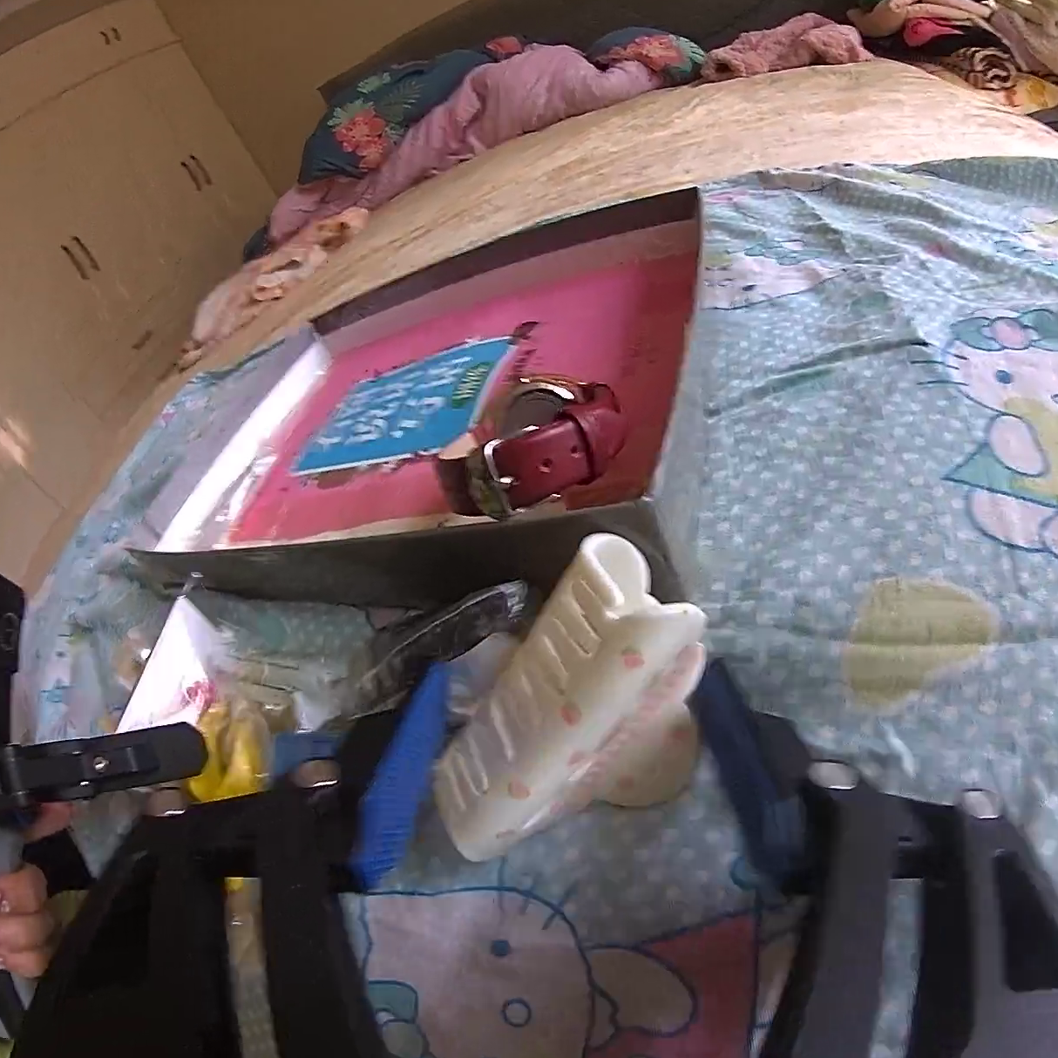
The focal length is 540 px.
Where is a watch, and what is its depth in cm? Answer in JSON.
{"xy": [560, 430], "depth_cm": 11.3}
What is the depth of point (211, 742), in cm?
13.9
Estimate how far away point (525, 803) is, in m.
0.10
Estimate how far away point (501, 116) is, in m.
1.08
